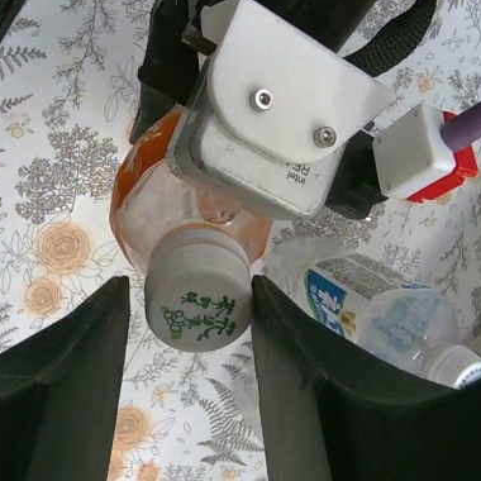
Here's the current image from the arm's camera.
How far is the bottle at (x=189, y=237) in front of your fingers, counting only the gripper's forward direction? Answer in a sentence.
The remaining forward travel before the fingers are even with the bottle at (x=189, y=237) is 0.7 cm.
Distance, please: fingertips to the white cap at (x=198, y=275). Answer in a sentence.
The straight-line distance between the gripper tips and the white cap at (x=198, y=275) is 1.9 cm.
